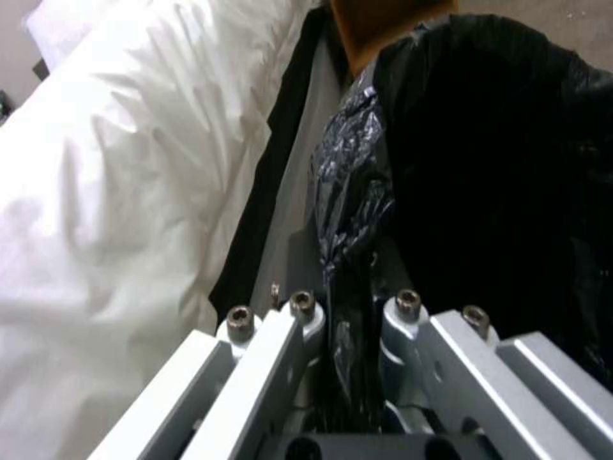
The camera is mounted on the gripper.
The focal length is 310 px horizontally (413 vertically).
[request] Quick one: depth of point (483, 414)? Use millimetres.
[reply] Approximately 65 millimetres
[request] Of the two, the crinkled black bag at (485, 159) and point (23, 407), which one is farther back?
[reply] Point (23, 407)
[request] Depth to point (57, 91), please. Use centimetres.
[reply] Approximately 34.7 centimetres
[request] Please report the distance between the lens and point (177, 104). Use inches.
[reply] Approximately 16.9 inches
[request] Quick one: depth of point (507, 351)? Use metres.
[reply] Approximately 0.078 metres
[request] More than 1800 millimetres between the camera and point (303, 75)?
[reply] Nope
